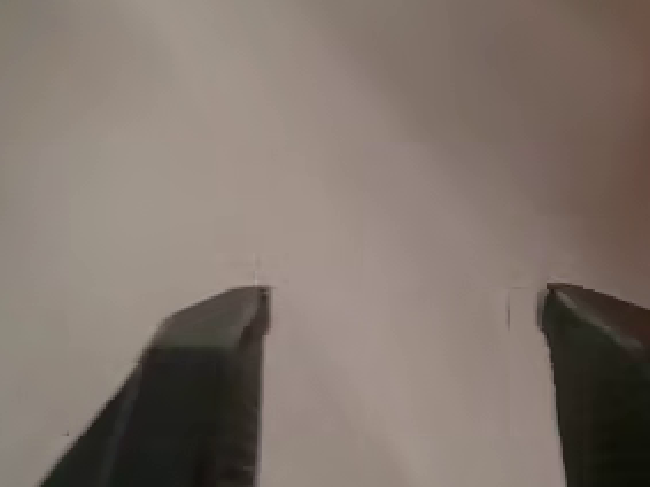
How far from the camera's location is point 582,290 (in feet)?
0.33

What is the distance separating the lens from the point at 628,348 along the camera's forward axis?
0.245 ft

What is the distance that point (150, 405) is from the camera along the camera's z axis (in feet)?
0.23

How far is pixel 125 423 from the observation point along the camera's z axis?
68mm

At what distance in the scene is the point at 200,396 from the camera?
0.07m

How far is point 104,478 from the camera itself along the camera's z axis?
64 millimetres
